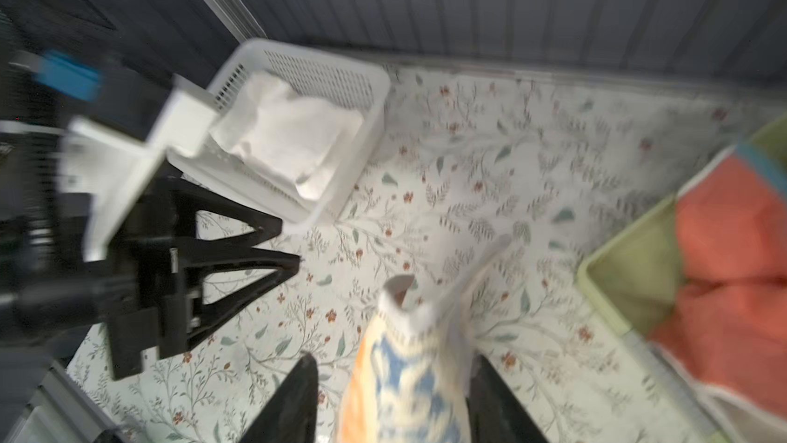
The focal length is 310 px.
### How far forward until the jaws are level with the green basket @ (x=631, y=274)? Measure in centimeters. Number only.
22.0

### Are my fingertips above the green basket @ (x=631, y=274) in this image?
no

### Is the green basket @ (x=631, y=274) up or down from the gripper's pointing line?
down

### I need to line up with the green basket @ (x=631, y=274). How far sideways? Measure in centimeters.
right 28.0

